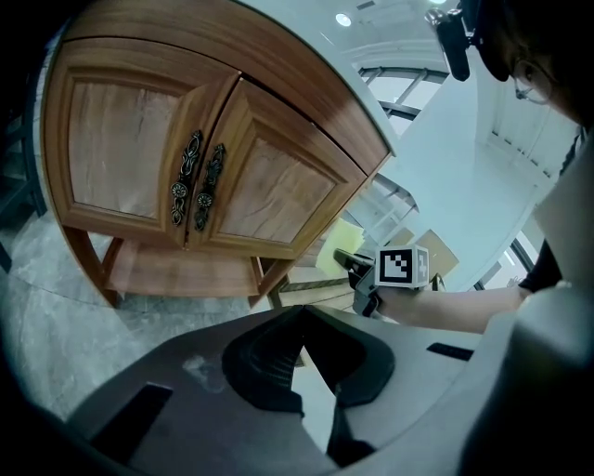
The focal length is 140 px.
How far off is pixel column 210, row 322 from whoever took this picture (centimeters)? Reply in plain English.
Pixel column 210, row 322 sits about 44.5 cm away.
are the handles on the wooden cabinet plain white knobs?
no, they're dark ornate metal handles
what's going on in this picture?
a tilted fisheye view shows a wooden cabinet with two doors, a gripper at the bottom, and a person on the right whose arm reaches toward another gripper with a black and white marker cube, near something yellow.
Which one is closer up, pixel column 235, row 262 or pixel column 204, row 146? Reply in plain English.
That's pixel column 204, row 146.
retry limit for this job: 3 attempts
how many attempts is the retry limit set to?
the retry limit is 3 attempts.
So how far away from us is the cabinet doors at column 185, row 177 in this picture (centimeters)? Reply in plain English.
Its depth is about 14.0 cm.
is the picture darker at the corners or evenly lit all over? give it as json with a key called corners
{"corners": "dark"}
